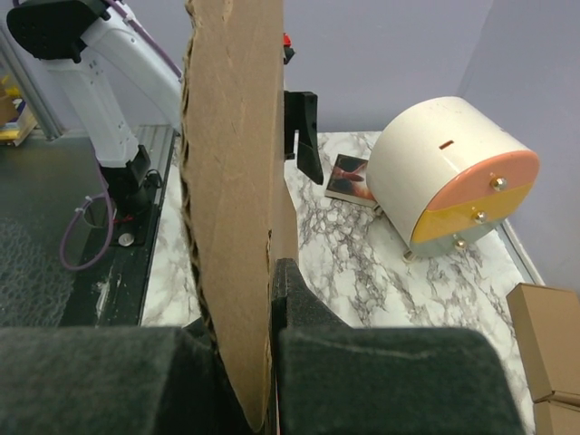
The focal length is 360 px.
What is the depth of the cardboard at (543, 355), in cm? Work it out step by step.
Real size ≈ 18.3 cm
Opposite edges: (543, 287), (543, 401)
Size in the image = 401 - 287 = 114 px
Depth = focal length · real size / size in the image = 360 · 18.3 / 114 = 57.8 cm
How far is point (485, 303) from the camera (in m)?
0.640
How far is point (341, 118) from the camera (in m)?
0.969
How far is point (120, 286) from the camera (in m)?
0.634
